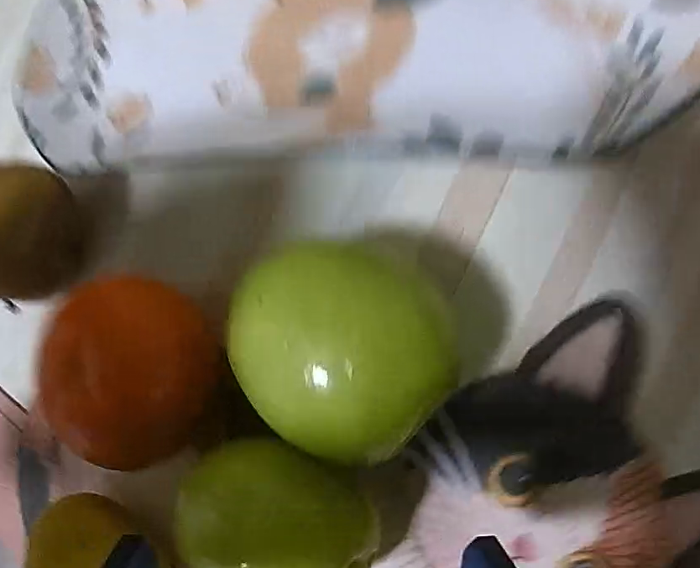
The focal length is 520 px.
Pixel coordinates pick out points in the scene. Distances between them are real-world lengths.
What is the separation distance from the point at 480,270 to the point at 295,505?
3.45 inches

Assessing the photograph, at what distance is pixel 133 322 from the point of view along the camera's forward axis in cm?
14.3

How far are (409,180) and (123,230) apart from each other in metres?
0.116

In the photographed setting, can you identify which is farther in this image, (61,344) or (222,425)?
(222,425)

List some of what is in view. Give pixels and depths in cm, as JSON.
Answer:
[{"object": "patterned plate", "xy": [477, 90], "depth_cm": 15.4}, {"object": "brownish fruit", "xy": [9, 240], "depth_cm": 15.9}, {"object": "orange", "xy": [130, 371], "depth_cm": 13.7}]

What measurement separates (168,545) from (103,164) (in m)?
0.149

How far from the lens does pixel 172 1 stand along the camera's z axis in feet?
0.655

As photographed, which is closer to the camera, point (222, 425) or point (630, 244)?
point (630, 244)

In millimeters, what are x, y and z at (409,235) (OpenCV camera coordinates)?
(19, -16, 164)

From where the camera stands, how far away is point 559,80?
0.482ft

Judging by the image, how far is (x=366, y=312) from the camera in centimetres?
11.7

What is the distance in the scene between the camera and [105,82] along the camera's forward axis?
20.4cm

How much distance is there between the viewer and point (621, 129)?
0.399ft

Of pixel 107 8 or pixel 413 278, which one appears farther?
pixel 107 8

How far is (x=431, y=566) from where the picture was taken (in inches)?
5.79

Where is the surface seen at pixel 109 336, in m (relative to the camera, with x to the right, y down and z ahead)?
(-0.070, 0.013, 0.139)

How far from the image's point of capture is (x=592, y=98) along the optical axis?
13.9 centimetres

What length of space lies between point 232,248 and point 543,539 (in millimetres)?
142
